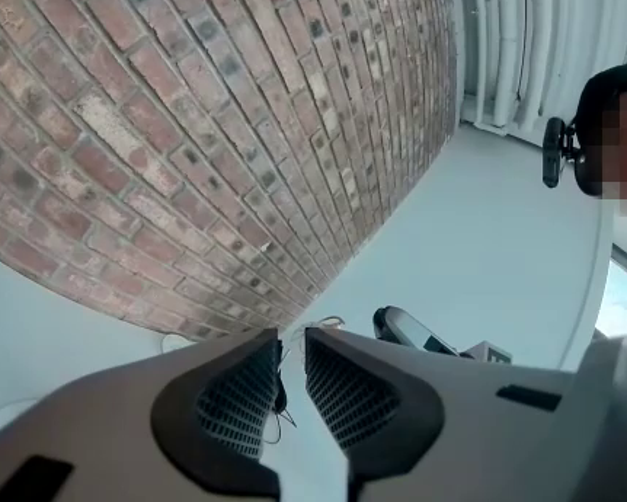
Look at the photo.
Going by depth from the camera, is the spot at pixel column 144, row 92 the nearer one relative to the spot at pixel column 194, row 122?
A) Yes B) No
A)
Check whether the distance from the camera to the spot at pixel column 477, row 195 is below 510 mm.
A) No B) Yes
A)
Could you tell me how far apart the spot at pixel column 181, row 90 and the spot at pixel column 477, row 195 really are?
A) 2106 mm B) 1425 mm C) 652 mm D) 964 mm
B)
